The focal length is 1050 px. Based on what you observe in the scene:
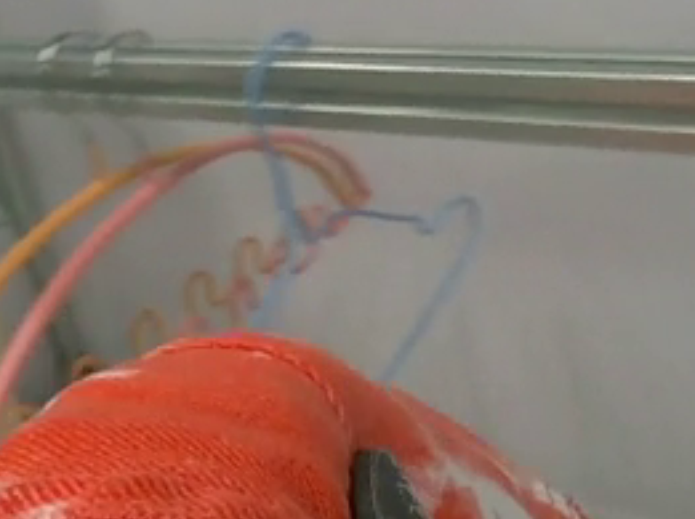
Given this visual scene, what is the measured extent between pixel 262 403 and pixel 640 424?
766 mm

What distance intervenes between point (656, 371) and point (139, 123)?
0.501 meters

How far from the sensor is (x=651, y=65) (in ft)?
1.271

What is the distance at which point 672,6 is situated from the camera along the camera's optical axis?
67.7cm

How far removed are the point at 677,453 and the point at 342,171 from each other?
356 millimetres

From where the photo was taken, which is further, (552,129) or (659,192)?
(659,192)

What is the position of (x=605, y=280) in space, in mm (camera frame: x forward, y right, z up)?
(796, 197, -17)

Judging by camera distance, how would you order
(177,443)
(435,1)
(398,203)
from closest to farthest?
(177,443), (435,1), (398,203)

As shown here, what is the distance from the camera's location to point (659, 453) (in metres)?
0.844

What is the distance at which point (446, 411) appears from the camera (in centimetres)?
94.1

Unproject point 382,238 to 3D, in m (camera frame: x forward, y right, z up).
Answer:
(0.888, 0.029, 0.017)

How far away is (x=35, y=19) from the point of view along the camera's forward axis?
976mm

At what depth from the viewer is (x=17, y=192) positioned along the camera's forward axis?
1099mm

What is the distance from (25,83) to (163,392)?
470 millimetres

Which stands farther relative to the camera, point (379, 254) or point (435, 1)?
point (379, 254)

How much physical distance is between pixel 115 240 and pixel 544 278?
45.9 centimetres

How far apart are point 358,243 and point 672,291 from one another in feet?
0.882

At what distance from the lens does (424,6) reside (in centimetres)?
76.8

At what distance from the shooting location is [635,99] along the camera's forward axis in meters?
0.387

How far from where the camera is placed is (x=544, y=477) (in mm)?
918

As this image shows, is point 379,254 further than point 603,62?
Yes

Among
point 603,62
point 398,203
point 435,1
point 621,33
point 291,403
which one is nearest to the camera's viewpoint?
point 291,403

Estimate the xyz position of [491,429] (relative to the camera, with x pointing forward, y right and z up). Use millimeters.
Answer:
(923, 128, -152)
